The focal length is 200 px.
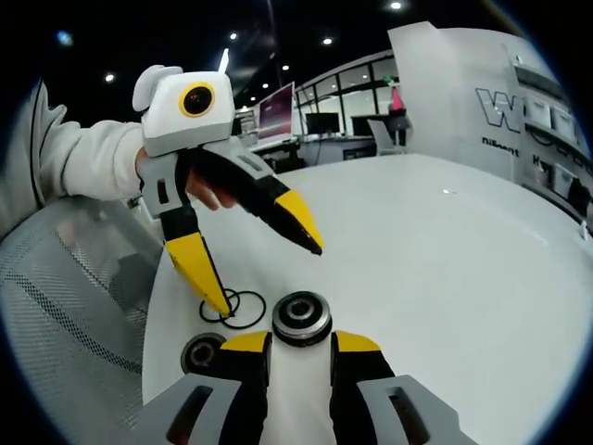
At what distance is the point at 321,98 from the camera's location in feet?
11.10

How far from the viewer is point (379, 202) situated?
33.3 cm

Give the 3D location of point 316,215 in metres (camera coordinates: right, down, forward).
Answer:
(0.028, -0.030, 0.315)

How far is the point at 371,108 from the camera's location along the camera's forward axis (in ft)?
8.59

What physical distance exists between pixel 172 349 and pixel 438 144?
2405 mm

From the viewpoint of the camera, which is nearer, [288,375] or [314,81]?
[288,375]

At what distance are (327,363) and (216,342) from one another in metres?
0.08

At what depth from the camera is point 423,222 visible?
253mm

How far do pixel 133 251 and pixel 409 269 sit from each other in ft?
1.27

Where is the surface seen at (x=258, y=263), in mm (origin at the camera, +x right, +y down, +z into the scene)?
(-47, 34, 221)

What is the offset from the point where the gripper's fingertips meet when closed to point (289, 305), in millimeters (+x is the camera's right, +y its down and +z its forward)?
(-11, -10, 11)

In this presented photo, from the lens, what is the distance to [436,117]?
4.612 feet

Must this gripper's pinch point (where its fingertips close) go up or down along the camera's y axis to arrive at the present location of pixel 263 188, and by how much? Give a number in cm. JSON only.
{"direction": "up", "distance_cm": 9.3}

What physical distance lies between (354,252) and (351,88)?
375.0 centimetres

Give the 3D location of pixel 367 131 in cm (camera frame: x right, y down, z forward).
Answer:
(108.4, -163.8, 266.2)

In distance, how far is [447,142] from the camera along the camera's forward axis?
4.685 feet

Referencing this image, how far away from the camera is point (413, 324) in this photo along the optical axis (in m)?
0.12

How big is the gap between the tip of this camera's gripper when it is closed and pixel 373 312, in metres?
0.06

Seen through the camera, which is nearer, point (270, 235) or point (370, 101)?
point (270, 235)

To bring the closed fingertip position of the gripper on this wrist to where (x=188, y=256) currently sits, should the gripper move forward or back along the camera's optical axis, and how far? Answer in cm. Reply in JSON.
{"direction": "back", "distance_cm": 2.6}

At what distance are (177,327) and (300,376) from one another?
123 millimetres

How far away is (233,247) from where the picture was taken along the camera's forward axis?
0.26 m

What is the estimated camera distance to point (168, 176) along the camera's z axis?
10.8 cm

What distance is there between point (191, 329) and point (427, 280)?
0.749 ft

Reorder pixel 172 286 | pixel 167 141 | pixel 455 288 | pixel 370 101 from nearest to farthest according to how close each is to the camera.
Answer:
pixel 167 141, pixel 455 288, pixel 172 286, pixel 370 101

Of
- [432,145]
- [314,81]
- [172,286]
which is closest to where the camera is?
[172,286]

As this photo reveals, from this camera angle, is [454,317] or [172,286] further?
[172,286]
